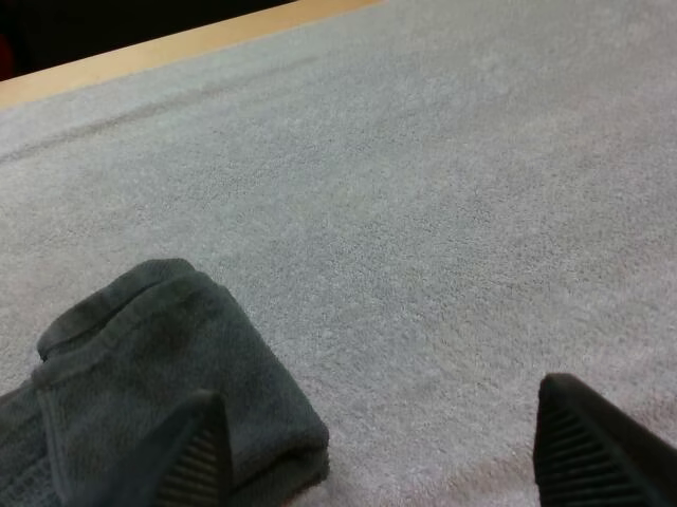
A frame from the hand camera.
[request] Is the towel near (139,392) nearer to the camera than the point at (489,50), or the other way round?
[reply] towel near (139,392)
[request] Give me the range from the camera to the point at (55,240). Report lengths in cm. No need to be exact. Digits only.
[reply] 40
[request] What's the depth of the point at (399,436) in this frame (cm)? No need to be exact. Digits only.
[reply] 30
